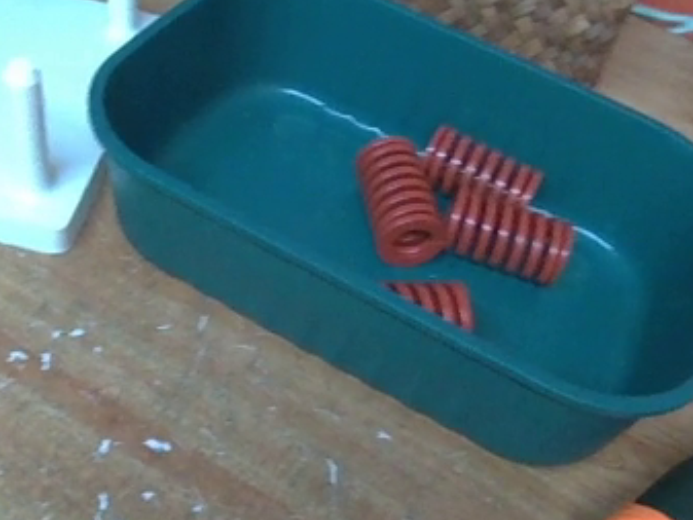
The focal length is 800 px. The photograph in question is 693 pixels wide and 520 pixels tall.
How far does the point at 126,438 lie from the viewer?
0.272 meters

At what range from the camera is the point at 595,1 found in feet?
1.350

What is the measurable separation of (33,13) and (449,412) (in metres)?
0.283

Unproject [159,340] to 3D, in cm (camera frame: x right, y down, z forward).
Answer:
(-7.2, 3.1, 30.2)

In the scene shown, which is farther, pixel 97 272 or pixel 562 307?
pixel 562 307

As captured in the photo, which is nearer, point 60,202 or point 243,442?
point 243,442

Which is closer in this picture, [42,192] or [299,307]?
[299,307]

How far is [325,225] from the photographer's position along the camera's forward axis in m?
0.357

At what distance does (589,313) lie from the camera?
1.174 ft

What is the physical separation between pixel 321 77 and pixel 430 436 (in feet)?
0.626

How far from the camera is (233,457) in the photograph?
0.910ft

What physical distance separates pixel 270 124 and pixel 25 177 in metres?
0.125

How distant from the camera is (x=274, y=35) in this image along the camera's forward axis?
38.8 centimetres

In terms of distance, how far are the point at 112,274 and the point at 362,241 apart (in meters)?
0.109

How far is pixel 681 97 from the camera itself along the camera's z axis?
50.0 centimetres

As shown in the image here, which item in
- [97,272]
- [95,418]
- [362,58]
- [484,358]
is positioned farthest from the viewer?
[362,58]

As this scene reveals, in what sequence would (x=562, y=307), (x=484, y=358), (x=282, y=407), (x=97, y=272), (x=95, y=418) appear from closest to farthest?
(x=484, y=358), (x=95, y=418), (x=282, y=407), (x=97, y=272), (x=562, y=307)

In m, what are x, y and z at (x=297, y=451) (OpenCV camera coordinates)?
(-0.018, 0.069, 0.285)

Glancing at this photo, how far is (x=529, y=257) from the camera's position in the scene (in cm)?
34.5

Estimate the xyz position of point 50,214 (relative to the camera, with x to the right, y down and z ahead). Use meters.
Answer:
(-0.118, -0.018, 0.312)

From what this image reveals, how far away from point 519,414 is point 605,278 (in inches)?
5.09

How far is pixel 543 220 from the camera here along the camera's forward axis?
1.140 feet

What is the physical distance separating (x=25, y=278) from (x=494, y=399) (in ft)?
0.603
